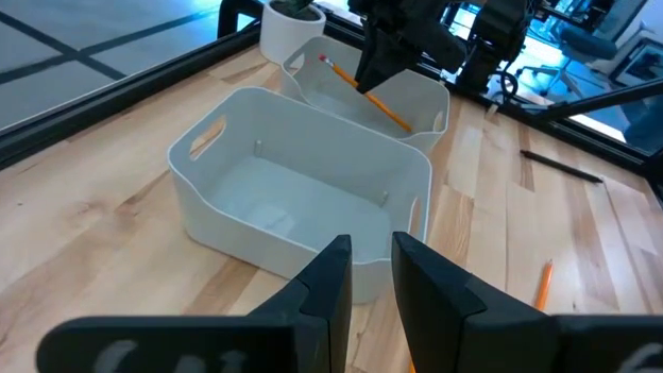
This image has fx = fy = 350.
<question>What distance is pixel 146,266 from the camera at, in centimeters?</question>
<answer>26.3 centimeters</answer>
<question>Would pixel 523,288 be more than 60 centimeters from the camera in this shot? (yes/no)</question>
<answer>no</answer>
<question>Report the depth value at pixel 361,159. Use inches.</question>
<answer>13.9 inches</answer>
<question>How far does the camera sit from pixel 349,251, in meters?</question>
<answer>0.092 meters</answer>
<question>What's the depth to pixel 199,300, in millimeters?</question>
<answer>256 millimeters</answer>
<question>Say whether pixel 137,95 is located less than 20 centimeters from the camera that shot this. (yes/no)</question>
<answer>no</answer>
